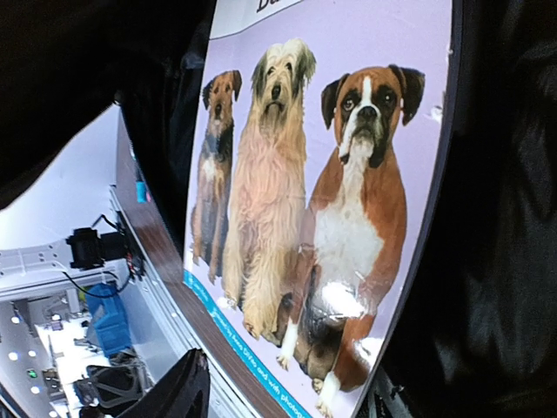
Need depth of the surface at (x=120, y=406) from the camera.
1819mm
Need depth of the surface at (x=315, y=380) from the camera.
95mm
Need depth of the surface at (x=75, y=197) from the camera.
653mm
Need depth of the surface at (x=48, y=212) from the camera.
613mm
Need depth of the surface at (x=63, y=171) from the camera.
596mm
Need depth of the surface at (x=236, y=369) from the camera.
316mm
